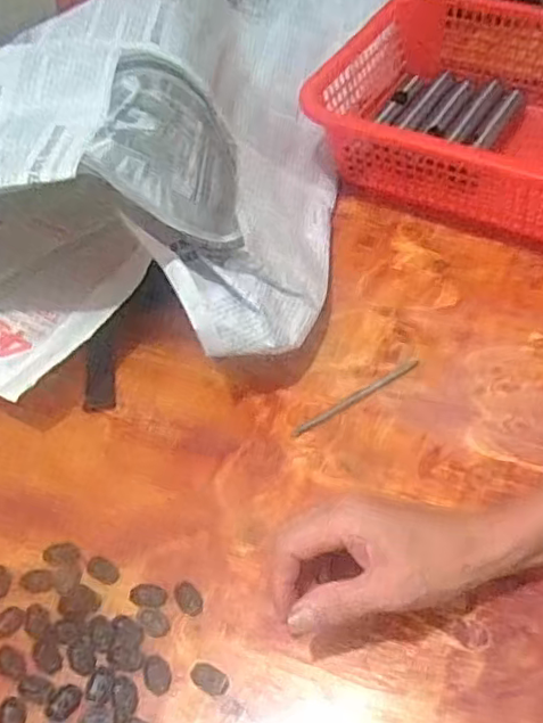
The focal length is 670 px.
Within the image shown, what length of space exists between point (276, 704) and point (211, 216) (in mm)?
323

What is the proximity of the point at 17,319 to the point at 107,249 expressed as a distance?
0.304 ft

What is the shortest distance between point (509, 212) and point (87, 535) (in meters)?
0.432

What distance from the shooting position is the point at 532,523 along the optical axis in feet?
1.207

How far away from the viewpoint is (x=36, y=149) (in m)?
0.459

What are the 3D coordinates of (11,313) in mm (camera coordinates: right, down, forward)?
(-194, -33, 548)

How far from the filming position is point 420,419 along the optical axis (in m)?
0.490

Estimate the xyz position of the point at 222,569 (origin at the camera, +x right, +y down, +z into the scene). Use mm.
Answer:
(-29, 138, 435)

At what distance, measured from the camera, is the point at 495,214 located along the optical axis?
0.584m

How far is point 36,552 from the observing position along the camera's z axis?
1.517 ft

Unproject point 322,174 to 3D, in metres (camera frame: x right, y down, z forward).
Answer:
(0.054, -0.172, 0.640)

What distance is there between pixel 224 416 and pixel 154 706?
0.680 ft

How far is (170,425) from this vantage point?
520 millimetres

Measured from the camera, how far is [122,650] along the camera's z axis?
1.347 ft

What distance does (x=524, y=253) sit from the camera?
575 mm

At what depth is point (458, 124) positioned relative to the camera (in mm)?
659

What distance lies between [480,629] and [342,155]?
17.05 inches
